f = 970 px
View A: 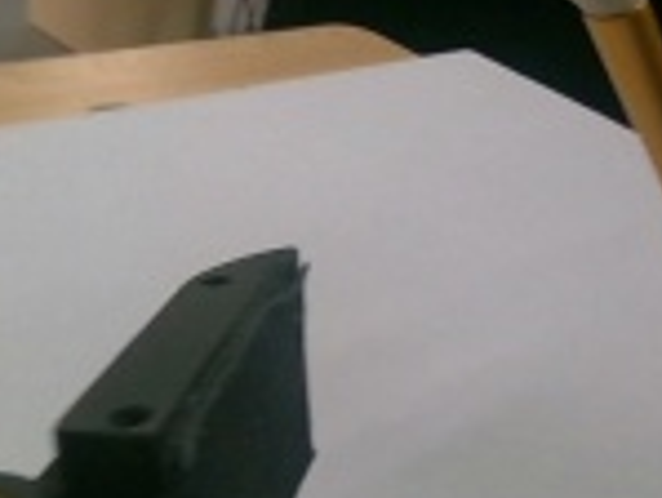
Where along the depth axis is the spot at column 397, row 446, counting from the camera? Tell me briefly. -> Maybe 29.7 centimetres.
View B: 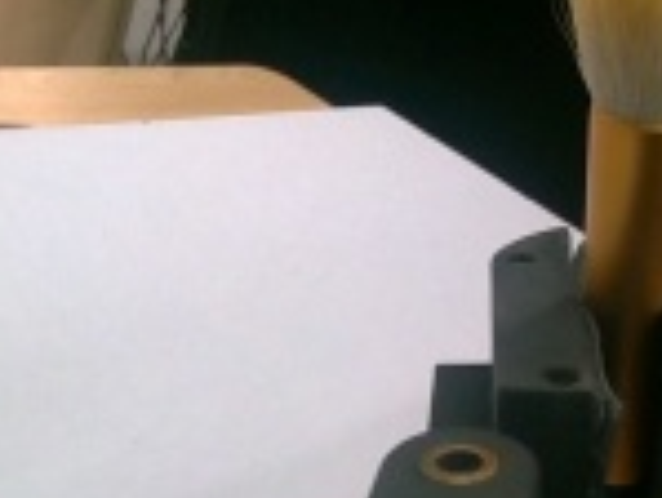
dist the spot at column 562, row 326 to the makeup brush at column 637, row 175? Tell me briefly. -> I'd say 1.6 centimetres.
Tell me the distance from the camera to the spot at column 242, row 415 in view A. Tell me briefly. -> I'd estimate 8.8 centimetres.
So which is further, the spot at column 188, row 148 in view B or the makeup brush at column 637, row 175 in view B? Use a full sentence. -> I think the spot at column 188, row 148 in view B.
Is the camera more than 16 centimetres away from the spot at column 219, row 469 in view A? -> No
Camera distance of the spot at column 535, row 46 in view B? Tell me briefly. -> Roughly 124.9 centimetres from the viewpoint.
